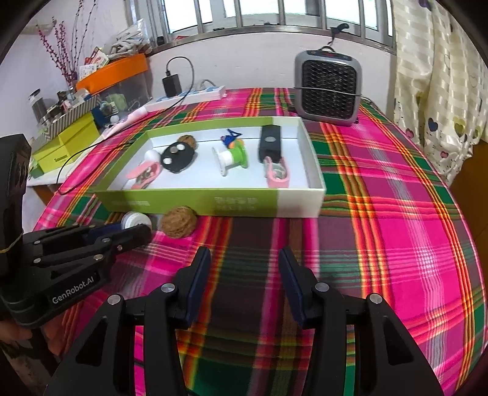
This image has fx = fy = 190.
how wide would u say the walnut is
I need it in inches. Round it.
=> 1 inch
What is the direct line distance between the table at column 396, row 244 and the walnut at column 179, row 221? I need it in inches. Round it.
=> 8 inches
